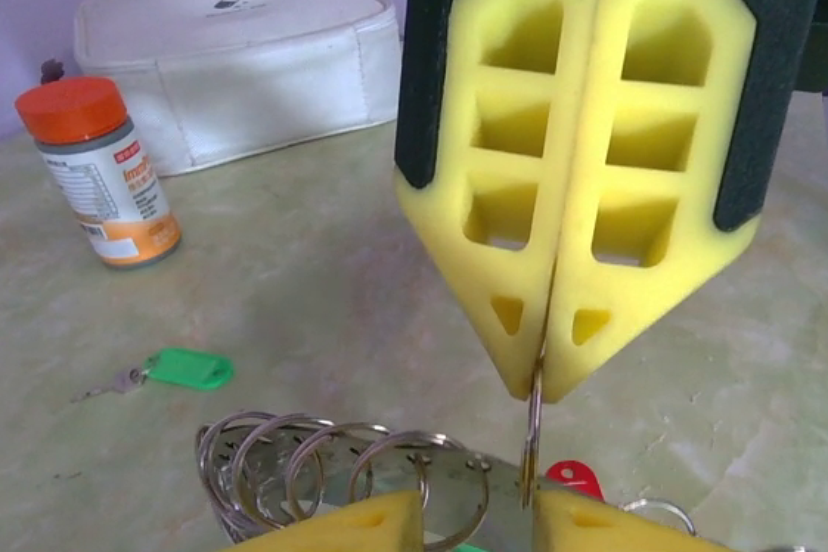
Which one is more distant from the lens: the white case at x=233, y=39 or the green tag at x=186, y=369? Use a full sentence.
Of the white case at x=233, y=39 and the green tag at x=186, y=369, the one with the larger depth is the white case.
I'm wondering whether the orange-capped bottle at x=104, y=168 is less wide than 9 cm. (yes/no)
Yes
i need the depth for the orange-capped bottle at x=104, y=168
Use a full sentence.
The distance from the camera to the orange-capped bottle at x=104, y=168 comes out to 33.2 cm.
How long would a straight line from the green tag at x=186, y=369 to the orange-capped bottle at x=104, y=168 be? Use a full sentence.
Taking depth into account, the green tag at x=186, y=369 and the orange-capped bottle at x=104, y=168 are 13.2 cm apart.
